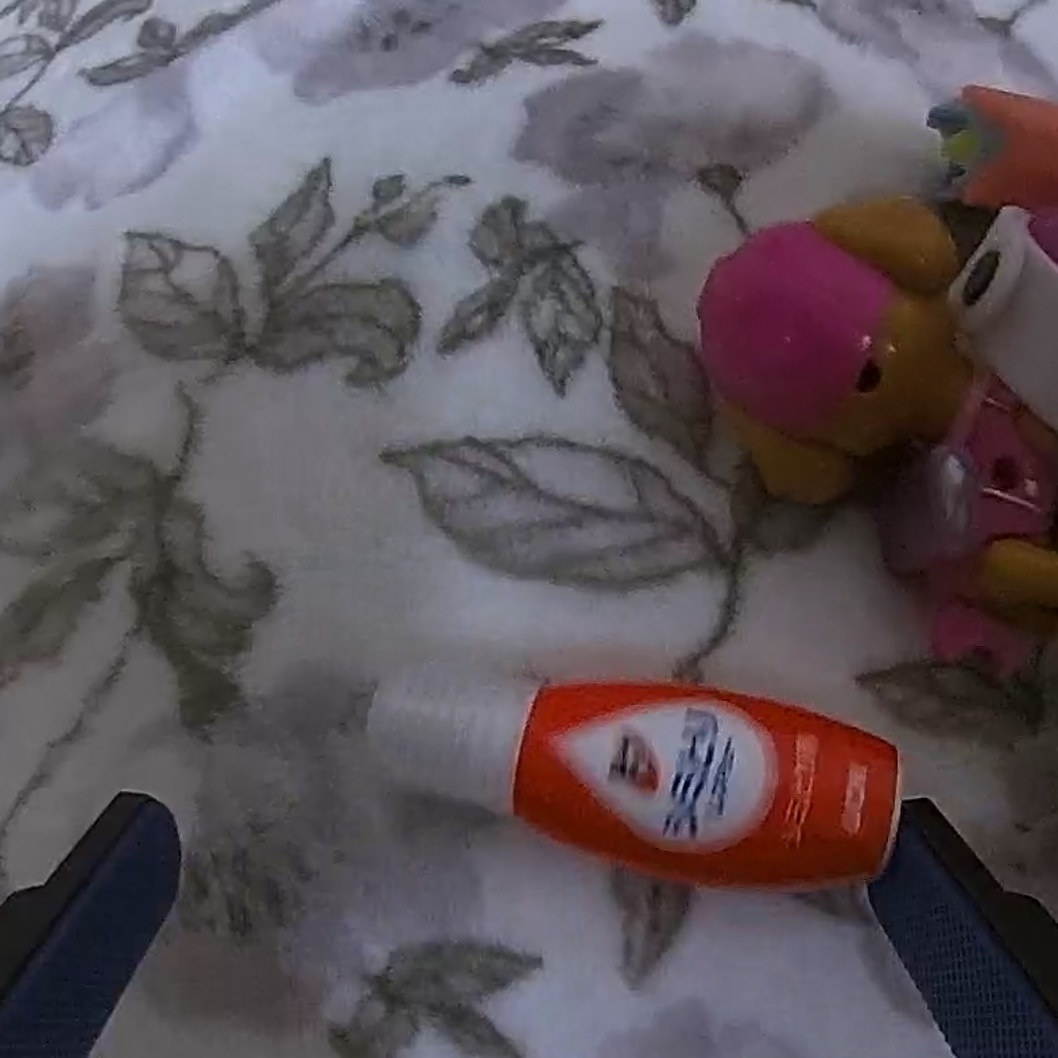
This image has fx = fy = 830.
in the frame, does the floral cloth seen at (167, 316) sit left or right of the orange bottle seen at (700, 785)?
Answer: Left.
Considering the gripper fingers open to 0.5 inches, is the orange bottle seen at (700, 785) too wide to fit between them?
Answer: Yes.
With the camera as the reference point, is the orange bottle seen at (700, 785) farther or closer than the floral cloth seen at (167, 316)?
Answer: Closer.
Image question: is the floral cloth seen at (167, 316) up or down from the orange bottle seen at (700, 785)?
Answer: Up.
